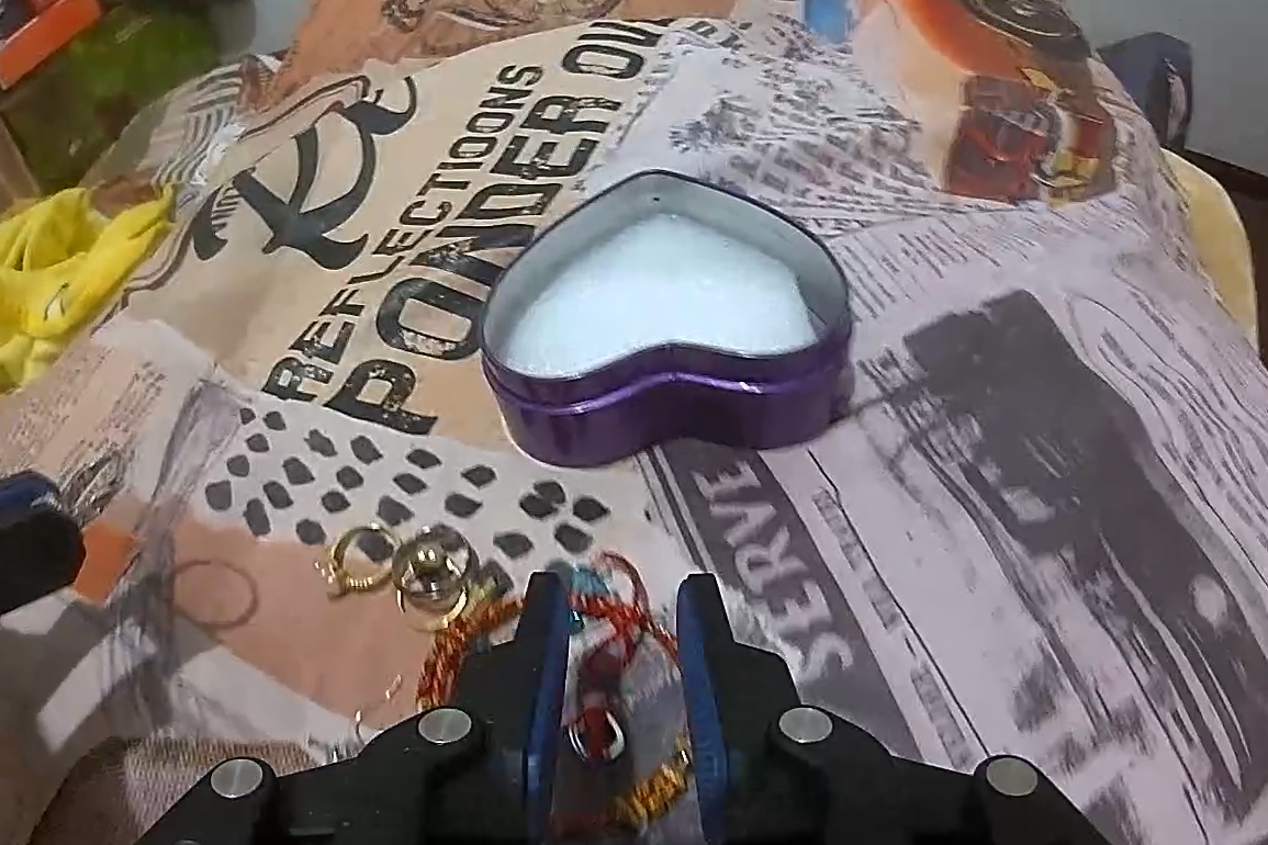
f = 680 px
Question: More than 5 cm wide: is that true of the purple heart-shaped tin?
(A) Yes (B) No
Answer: A

